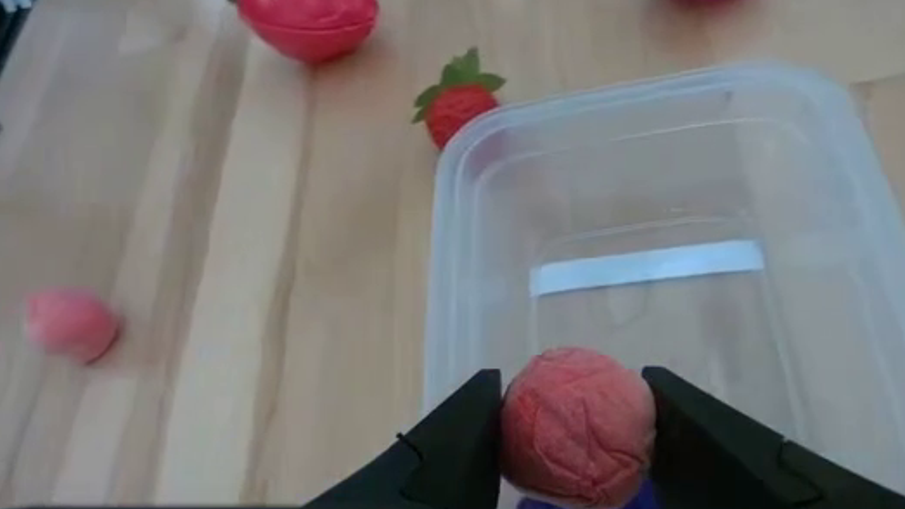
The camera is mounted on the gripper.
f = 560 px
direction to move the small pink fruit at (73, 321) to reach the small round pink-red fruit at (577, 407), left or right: right
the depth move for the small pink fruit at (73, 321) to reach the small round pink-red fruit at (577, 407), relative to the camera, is closer
